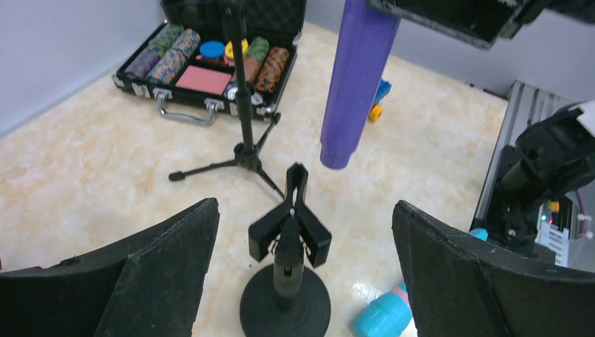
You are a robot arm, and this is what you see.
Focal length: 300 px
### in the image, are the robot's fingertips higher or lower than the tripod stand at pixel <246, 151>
Lower

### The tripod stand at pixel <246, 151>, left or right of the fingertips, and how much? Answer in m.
Left 0.081 metres

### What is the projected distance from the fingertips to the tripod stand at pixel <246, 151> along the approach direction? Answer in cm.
22.2 centimetres

